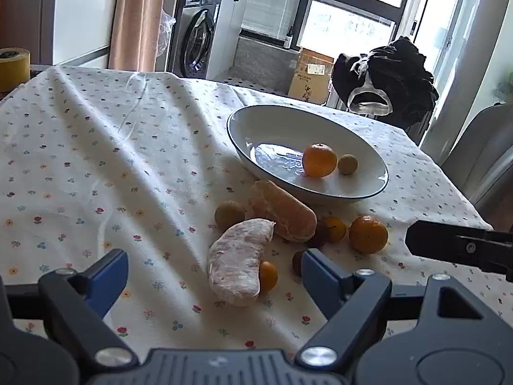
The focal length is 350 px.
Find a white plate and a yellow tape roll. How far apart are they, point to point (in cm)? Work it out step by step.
White plate: at (271, 139), depth: about 45.9 cm
Yellow tape roll: at (7, 66), depth: about 44.4 cm
Offset in the image plane: about 40.5 cm
Depth offset = 45.9 - 44.4 = 1.5 cm
Distance = sqrt(offset in the image plane^2 + depth offset^2) = sqrt(40.5^2 + 1.5^2) = 40.5 cm
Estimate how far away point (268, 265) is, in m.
0.258
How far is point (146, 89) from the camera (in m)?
0.547
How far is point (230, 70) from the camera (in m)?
2.973
